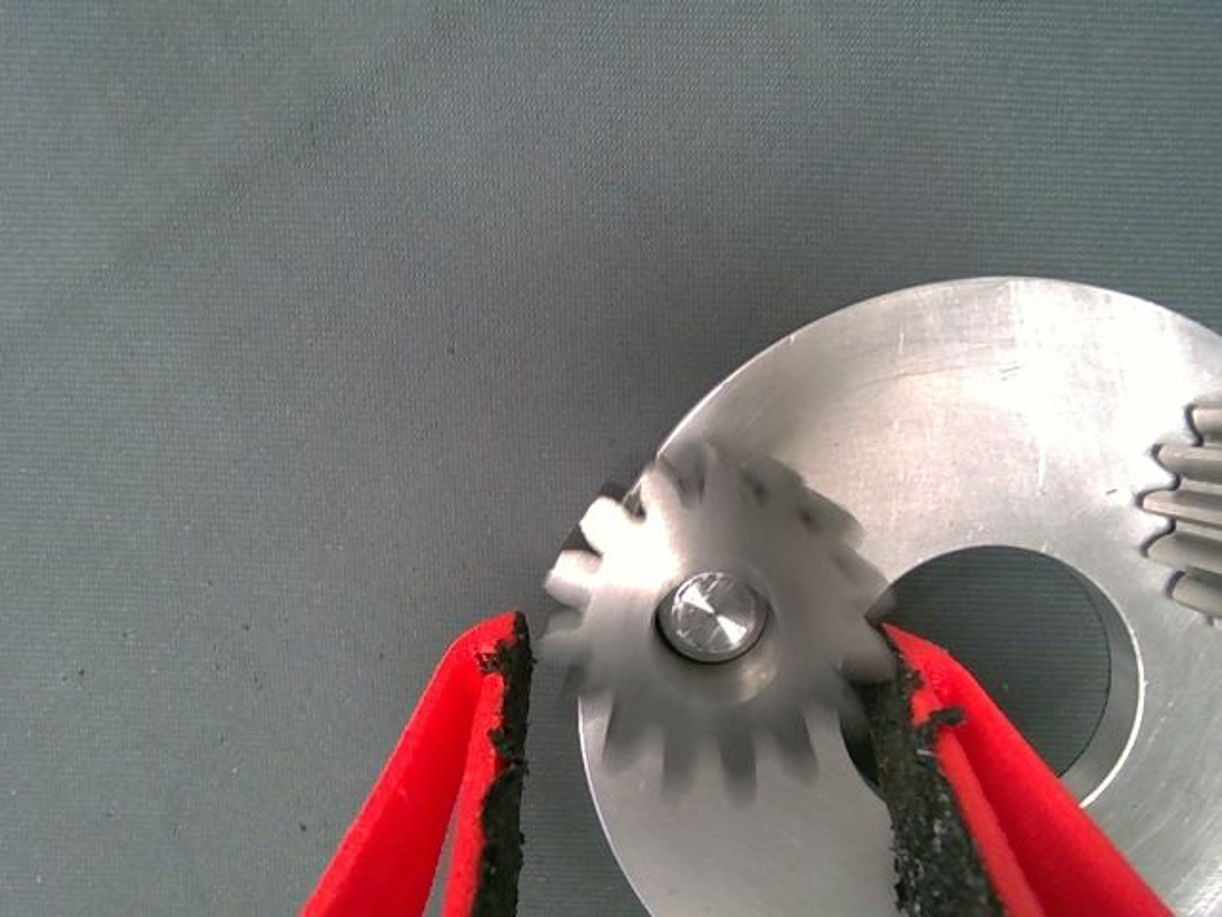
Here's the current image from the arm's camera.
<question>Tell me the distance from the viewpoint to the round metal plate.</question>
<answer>11.3 cm</answer>
